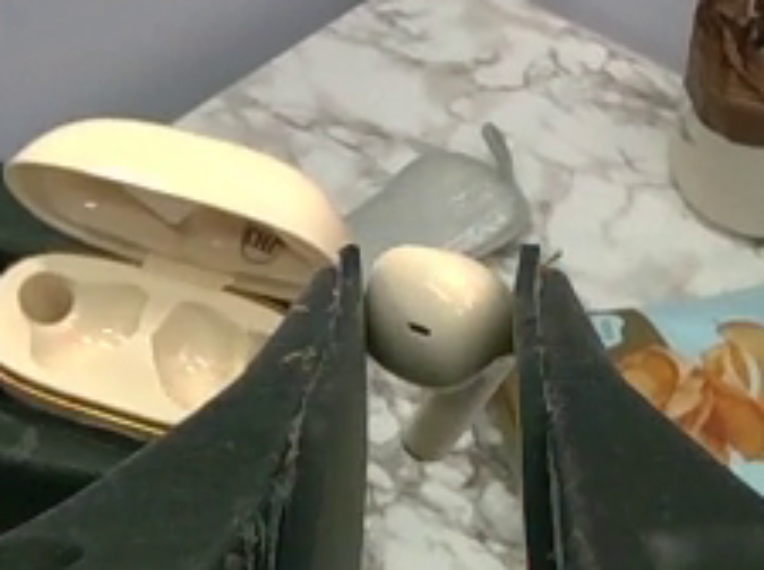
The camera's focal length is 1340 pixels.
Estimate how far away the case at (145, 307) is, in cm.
18.9
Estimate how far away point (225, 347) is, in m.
0.189
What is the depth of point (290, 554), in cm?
8.4
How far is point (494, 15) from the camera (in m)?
1.024
